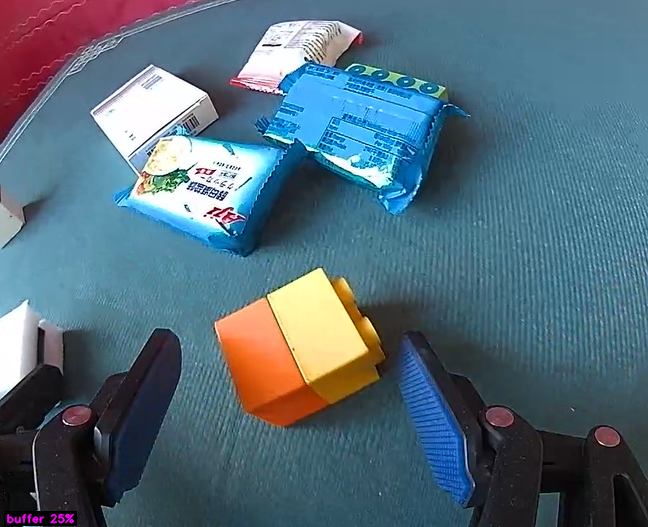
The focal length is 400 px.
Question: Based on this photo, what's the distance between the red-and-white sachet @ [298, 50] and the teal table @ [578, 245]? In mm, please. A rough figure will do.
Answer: 181

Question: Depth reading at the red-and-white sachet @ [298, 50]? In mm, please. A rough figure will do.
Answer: 210

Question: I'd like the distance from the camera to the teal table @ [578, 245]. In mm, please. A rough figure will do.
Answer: 136

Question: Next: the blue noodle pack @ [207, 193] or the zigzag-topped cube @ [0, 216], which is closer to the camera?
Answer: blue noodle pack

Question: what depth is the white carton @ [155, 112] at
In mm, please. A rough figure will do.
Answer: 223

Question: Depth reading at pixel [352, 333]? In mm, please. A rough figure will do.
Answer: 110

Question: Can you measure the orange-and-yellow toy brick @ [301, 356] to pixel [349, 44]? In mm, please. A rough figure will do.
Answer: 206

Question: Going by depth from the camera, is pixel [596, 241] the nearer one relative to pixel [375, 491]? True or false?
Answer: False.

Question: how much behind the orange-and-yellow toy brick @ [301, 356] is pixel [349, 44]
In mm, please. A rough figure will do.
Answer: 121

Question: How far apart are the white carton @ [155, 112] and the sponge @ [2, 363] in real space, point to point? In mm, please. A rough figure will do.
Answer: 173

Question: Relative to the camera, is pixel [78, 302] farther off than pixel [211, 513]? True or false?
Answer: True.

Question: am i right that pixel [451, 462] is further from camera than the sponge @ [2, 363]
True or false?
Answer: False.

